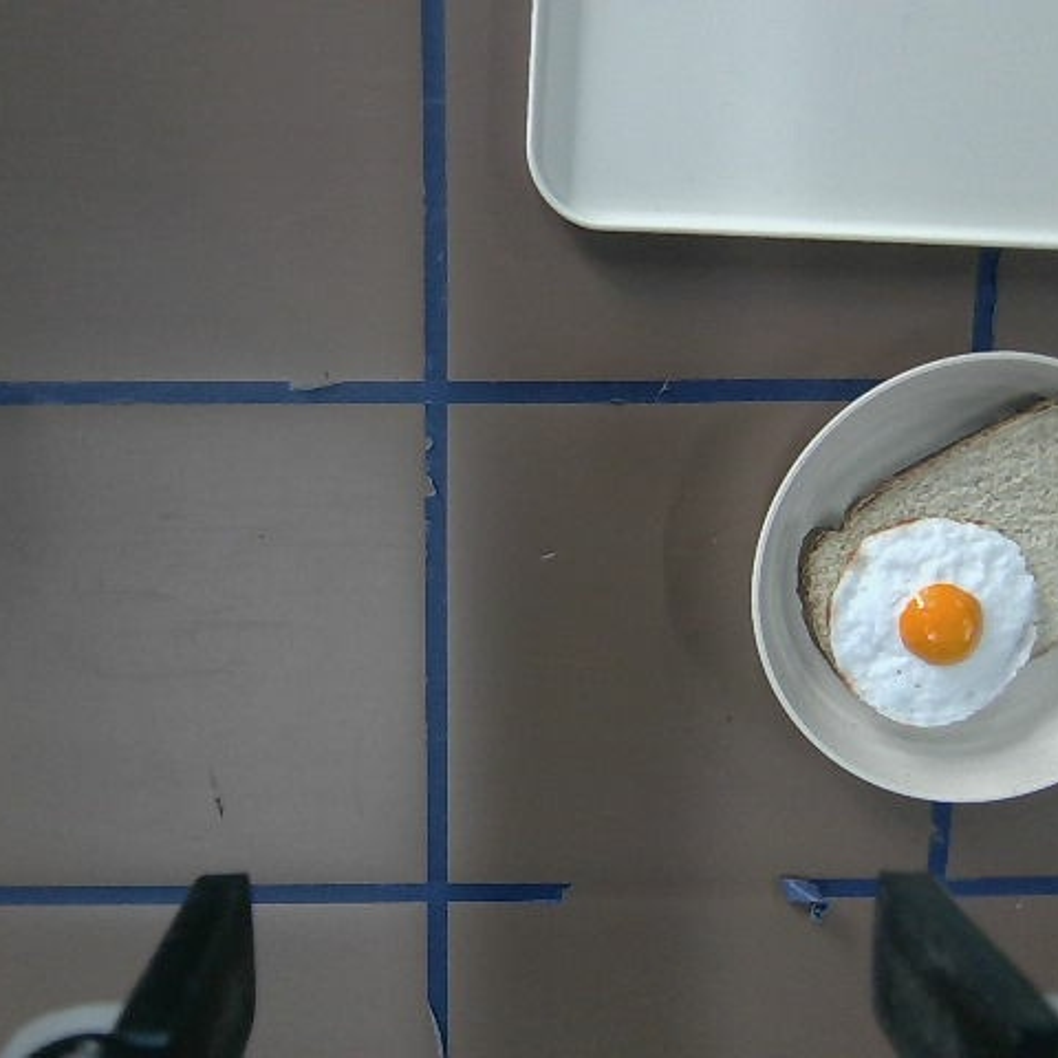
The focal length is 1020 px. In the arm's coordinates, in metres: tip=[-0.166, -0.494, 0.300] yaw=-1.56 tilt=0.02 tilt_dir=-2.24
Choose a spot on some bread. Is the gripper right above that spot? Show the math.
Bread: at (1021, 474)
Spot straight below the gripper: (496, 574)
Error right in the image ~ 0.227 m
Error up in the image ~ 0.042 m
Image right, in the arm's axes = (cos(yaw), sin(yaw)) = (cos(-1.56), sin(-1.56)) = (0.011, -1.000)
Image up, in the arm's axes = (-sin(yaw), cos(yaw)) = (1.000, 0.011)
Move = error right * image right + error up * image up = 0.227 * (0.011, -1.000) + 0.042 * (1.000, 0.011) = (0.044, -0.227) m
Goal = tip + move = (-0.166, -0.494) + (0.044, -0.227) = (-0.122, -0.721) m
Distance to move = sqrt(0.044**2 + (-0.227)**2) = 0.231 m
Lined up (within 0.02 m)? 0.231 >= 0.02, so no
